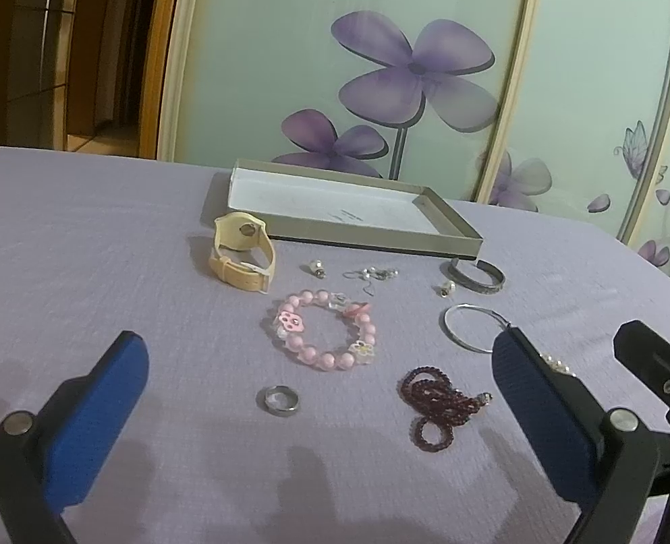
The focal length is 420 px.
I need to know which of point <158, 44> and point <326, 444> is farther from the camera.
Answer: point <158, 44>
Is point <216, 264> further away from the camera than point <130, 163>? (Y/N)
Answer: N
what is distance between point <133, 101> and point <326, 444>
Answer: roughly 387.9 cm
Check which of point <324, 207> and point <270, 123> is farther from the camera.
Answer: point <270, 123>
